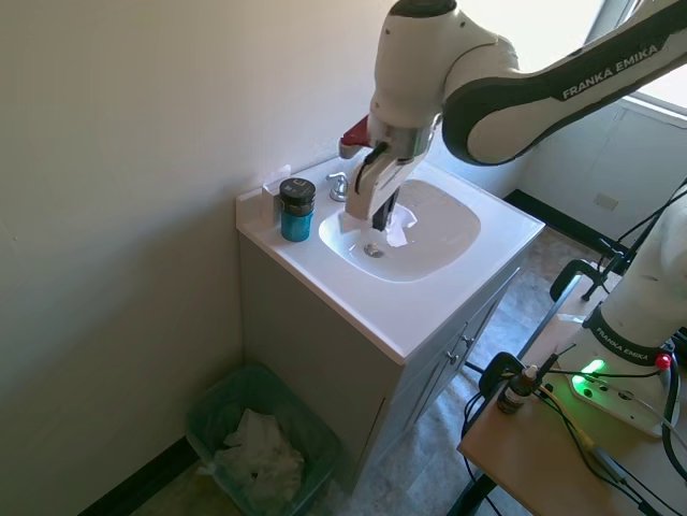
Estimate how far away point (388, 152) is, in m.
0.557
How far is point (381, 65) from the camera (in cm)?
48.9
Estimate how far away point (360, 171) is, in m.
0.529
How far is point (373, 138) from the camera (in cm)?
56.0
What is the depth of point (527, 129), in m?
0.426
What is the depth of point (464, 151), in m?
0.451
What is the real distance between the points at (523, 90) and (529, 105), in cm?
1.6
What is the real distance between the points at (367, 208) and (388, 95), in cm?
14.4
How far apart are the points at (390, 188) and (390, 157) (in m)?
0.058
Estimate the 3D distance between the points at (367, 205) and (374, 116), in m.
0.115
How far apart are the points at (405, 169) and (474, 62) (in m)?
0.195
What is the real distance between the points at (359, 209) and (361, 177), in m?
0.052
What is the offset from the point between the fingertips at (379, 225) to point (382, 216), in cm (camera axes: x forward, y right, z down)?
-3.8, 0.2, -1.1
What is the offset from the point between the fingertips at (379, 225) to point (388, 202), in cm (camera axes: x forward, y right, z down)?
-6.1, 0.8, -3.1
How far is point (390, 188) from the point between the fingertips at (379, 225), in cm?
12.0
